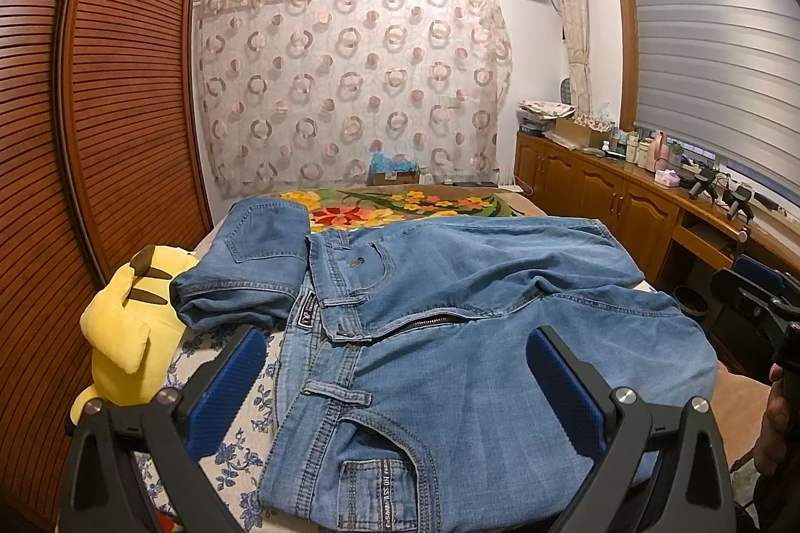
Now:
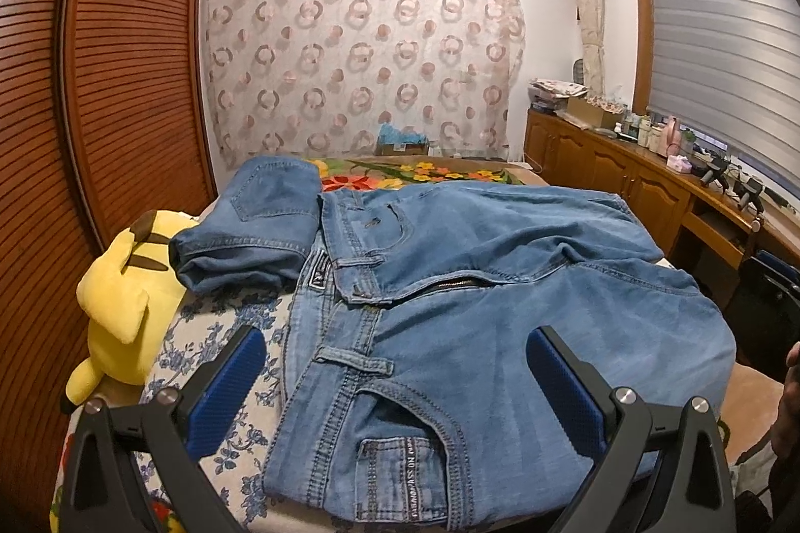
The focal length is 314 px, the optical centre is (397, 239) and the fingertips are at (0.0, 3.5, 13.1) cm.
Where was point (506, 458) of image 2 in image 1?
[472, 477]
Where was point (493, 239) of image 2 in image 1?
[469, 276]
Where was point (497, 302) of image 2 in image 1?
[470, 336]
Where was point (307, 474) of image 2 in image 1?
[296, 489]
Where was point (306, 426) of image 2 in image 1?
[294, 449]
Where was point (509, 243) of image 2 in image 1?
[485, 279]
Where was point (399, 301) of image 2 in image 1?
[378, 339]
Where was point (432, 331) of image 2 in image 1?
[407, 365]
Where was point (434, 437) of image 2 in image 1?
[406, 459]
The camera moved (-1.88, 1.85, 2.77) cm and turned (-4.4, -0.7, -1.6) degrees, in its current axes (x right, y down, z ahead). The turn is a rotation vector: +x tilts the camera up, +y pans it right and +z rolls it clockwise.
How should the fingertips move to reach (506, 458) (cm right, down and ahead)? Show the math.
Same point in image 1: (472, 477)
Lens distortion: too large to triangulate
Estimated depth ≈ 15.9 cm
Right of the camera ≈ 7.1 cm
Down from the camera ≈ 14.3 cm
From the fingertips = (right, down, depth) − fingertips = (7.1, 14.3, 15.9) − (0.0, 3.5, 13.1) = (7.1, 10.8, 2.8) cm
Between the fingers? no
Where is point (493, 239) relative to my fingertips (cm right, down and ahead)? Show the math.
Same point in image 1: (469, 276)
Lens distortion: too large to triangulate
Estimated depth ≈ 35.0 cm
Right of the camera ≈ 11.1 cm
Down from the camera ≈ 0.0 cm
From the fingertips = (right, down, depth) − fingertips = (11.1, 0.0, 35.0) − (0.0, 3.5, 13.1) = (11.1, -3.5, 21.9) cm
Between the fingers? no
